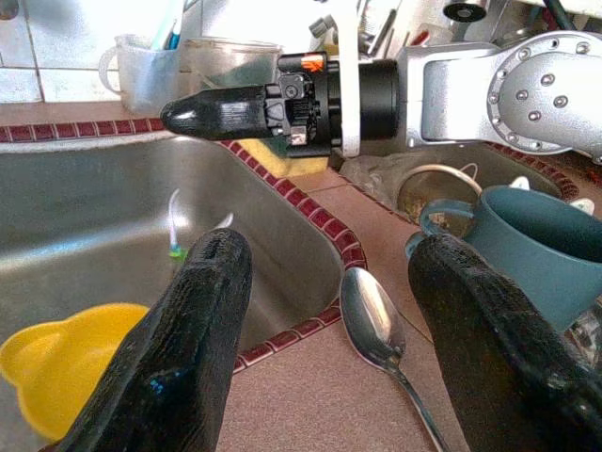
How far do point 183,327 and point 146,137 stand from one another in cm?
41.1

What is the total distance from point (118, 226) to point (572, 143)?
46.7 centimetres

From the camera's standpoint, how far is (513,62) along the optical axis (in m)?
0.189

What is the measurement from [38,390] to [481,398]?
333 mm

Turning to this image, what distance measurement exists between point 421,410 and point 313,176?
0.269 m

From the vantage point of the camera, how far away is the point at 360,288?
0.810 feet

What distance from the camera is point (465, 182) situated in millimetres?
668

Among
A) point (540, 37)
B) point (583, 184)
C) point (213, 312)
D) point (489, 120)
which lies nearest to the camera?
point (213, 312)

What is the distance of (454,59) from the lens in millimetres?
203

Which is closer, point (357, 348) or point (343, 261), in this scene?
point (357, 348)

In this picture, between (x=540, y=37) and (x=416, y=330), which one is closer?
(x=540, y=37)

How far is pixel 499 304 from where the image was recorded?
0.227ft

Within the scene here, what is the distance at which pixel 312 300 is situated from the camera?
0.380 m

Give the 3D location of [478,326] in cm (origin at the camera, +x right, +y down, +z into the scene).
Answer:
(3.2, 1.9, 7.0)

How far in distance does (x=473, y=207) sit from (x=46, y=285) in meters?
0.435

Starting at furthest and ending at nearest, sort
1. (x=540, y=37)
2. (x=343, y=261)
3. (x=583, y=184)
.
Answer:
1. (x=583, y=184)
2. (x=343, y=261)
3. (x=540, y=37)

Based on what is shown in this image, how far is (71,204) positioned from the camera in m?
0.424

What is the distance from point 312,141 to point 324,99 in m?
0.025

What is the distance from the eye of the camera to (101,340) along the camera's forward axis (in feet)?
1.056

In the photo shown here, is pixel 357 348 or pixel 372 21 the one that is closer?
pixel 357 348

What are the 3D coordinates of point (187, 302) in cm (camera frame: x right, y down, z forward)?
(-2.1, 1.4, 6.8)

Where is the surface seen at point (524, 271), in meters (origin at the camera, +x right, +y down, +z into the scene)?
(0.123, 0.027, 0.210)

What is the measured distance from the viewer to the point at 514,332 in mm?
63
